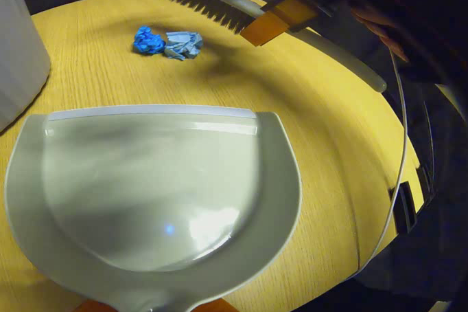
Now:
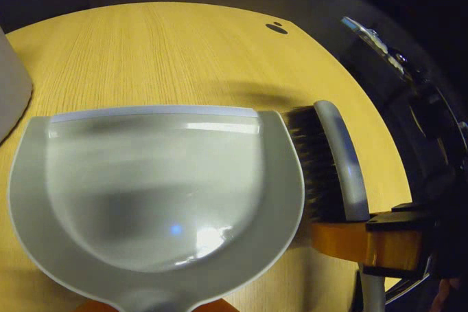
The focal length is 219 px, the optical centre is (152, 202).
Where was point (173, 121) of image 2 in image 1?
moved
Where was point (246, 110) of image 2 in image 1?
moved
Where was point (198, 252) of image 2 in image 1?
moved
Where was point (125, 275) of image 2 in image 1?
moved
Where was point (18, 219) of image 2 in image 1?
moved
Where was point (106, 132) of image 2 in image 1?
moved
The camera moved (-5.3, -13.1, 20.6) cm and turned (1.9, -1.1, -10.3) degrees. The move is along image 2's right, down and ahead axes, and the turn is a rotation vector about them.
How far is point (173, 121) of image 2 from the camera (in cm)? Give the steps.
Same point in image 1: it moved, so can't triangulate
Depth by eye ~ 13.6 cm
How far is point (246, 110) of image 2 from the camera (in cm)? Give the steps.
Same point in image 1: it moved, so can't triangulate
Depth by eye ~ 13.4 cm
